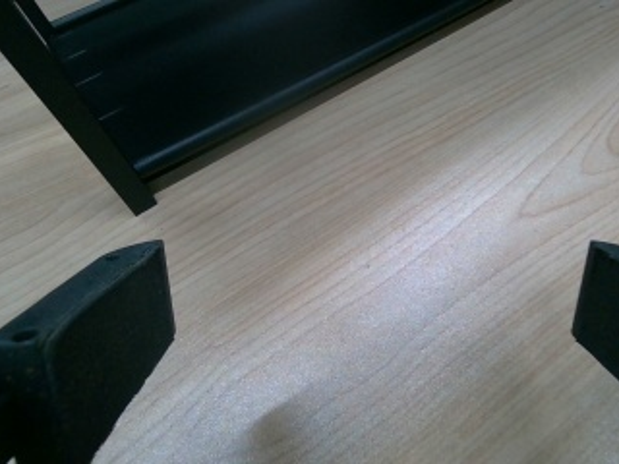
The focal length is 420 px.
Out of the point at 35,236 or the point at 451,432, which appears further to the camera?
the point at 35,236

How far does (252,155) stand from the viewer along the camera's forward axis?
0.156 metres

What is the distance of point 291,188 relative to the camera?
0.473 feet

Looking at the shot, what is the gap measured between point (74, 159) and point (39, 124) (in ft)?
0.120

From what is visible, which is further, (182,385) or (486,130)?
(486,130)

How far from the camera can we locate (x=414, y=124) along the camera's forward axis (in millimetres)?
154

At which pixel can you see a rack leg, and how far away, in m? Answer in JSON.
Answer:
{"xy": [64, 107], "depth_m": 0.118}

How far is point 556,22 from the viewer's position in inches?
7.04

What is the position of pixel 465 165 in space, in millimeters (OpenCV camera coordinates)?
(53, -23, 139)

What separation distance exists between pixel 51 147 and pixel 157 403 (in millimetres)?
122

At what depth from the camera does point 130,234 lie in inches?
5.57

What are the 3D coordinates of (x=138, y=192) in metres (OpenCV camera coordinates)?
(-0.057, -0.013, 0.142)

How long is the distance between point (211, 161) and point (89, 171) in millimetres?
47

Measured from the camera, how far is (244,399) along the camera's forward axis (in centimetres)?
10.5

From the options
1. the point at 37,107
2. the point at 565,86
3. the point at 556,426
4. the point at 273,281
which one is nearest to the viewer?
the point at 556,426

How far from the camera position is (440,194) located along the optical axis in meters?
0.134

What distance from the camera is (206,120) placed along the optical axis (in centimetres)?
15.5

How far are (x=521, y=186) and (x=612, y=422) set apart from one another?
0.070 meters
